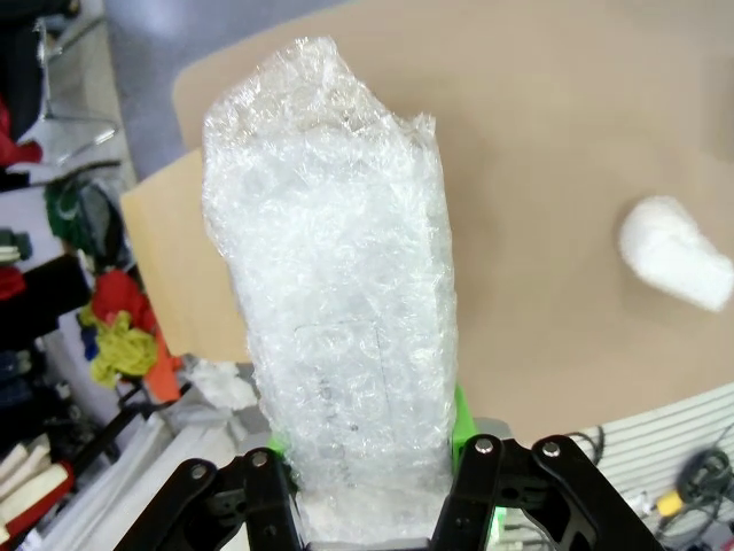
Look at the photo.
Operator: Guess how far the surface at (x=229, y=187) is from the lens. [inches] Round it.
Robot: 3
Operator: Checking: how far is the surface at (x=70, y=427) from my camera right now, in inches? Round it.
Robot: 72
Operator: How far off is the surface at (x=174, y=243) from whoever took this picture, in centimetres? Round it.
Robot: 45
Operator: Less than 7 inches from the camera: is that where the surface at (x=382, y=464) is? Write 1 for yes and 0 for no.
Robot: 1
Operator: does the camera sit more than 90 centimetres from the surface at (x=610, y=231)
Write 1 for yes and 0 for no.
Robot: 0
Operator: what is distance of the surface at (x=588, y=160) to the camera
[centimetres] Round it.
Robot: 41
